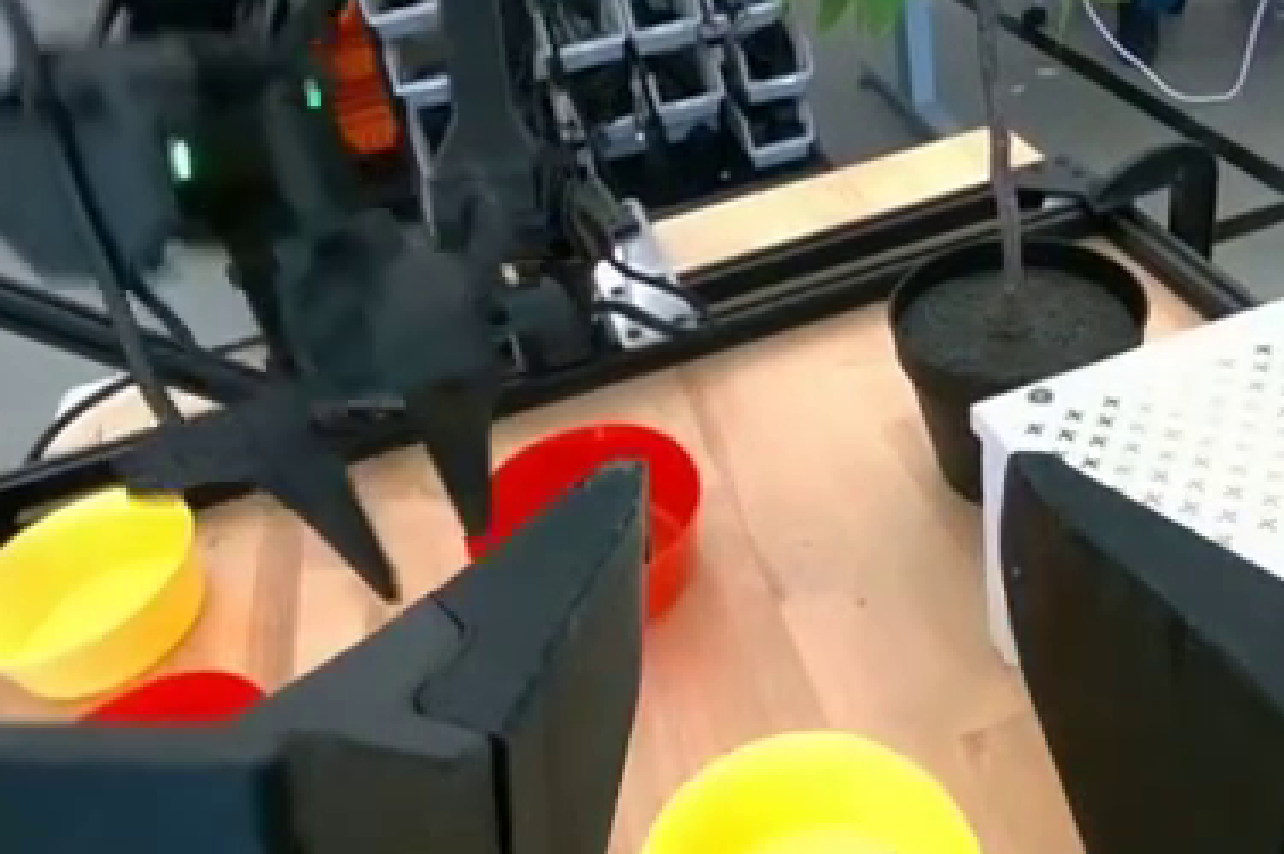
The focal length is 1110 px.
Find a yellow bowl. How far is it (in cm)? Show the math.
Position in the image: (814, 828)
Opposite edges: (653, 824), (964, 824)
Span in the image = 964 − 653 = 311 px
Physical span ≈ 10.8 cm
Depth = focal length × physical span / span in the image = 1110 × 10.8 / 311 = 38.5 cm
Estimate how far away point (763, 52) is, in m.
2.375
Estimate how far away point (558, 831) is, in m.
0.070
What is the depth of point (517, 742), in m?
0.060
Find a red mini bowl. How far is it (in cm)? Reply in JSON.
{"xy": [199, 695], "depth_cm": 48.5}
